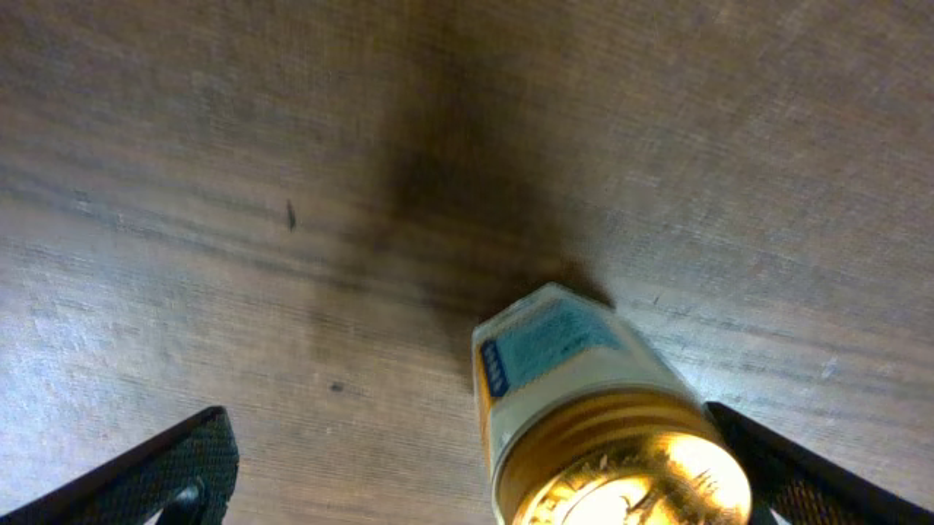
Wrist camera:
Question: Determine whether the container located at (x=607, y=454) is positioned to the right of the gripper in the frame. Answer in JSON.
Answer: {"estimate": true}

